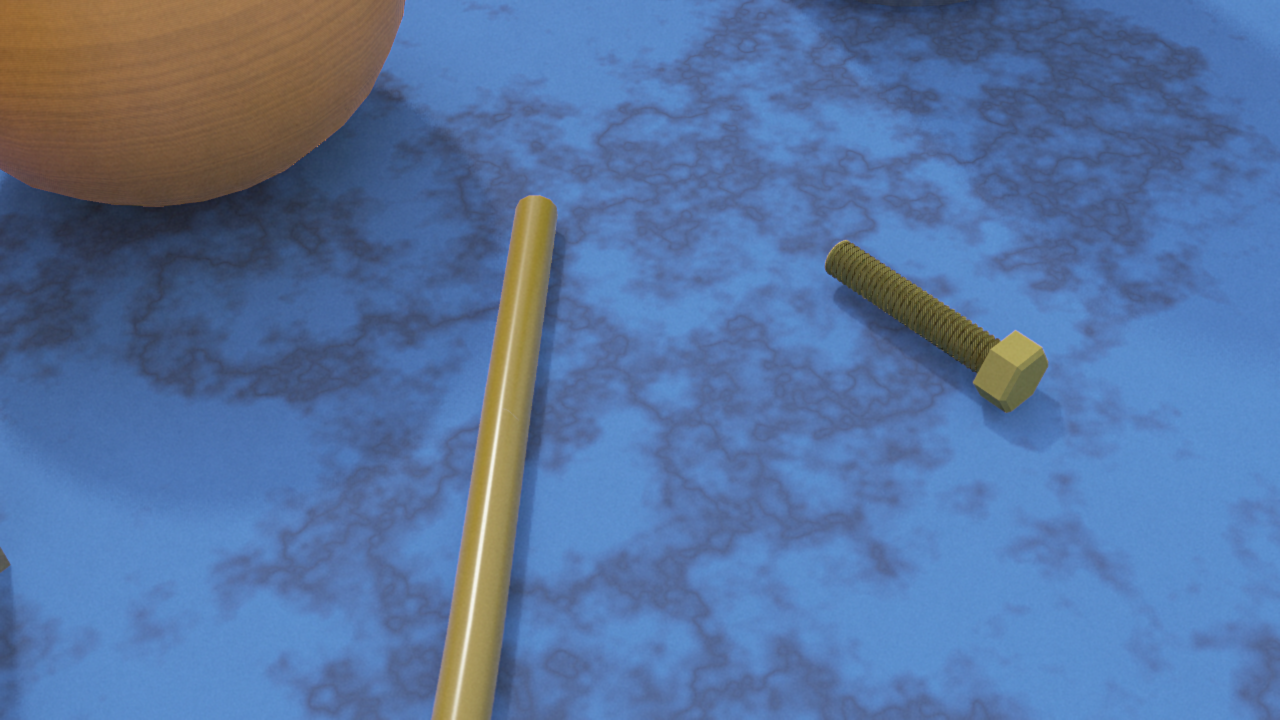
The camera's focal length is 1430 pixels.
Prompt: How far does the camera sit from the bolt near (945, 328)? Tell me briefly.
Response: Roughly 20 cm from the viewpoint.

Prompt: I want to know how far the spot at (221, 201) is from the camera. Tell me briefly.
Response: Roughly 23 cm from the viewpoint.

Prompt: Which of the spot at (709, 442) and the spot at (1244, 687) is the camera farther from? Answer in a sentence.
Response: The spot at (709, 442) is deeper.

